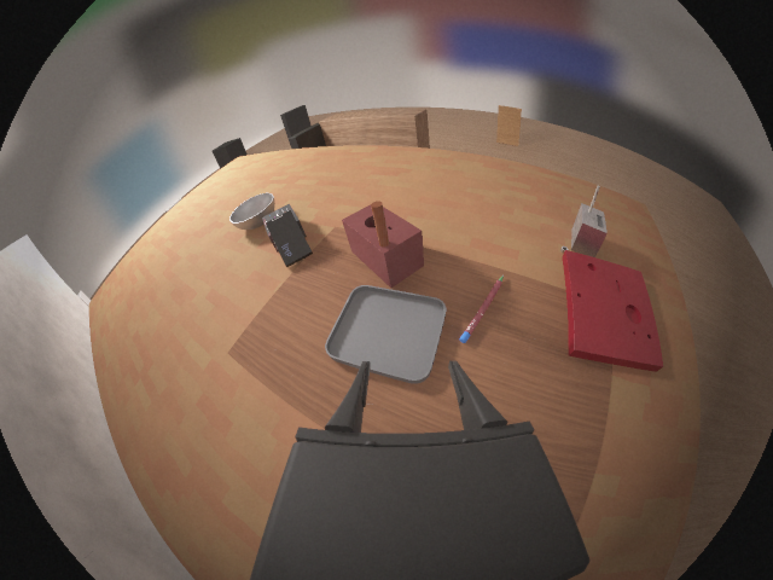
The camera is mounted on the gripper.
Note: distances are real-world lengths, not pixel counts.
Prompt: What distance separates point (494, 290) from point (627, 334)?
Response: 22.1 centimeters

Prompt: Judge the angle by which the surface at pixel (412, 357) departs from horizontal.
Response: 0°

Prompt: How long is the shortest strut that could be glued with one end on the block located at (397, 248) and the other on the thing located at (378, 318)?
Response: 1.1 centimeters

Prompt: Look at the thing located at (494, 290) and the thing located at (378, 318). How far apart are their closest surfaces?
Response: 2.5 centimeters

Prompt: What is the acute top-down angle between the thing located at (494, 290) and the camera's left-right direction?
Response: 51°

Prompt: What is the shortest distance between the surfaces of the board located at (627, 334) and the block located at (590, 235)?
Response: 1.7 centimeters

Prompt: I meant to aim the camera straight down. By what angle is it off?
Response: 40°

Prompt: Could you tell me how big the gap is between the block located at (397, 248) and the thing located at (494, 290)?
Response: 11.3 centimeters

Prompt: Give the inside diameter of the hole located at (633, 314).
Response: 3.5 centimeters

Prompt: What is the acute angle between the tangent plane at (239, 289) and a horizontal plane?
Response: 0°

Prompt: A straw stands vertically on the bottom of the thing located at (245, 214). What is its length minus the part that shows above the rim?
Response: 4.6 centimeters

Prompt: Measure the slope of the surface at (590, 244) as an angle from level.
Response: 90°

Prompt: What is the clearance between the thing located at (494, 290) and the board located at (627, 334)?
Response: 10.8 centimeters

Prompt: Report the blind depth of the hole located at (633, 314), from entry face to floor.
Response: 0.8 centimeters

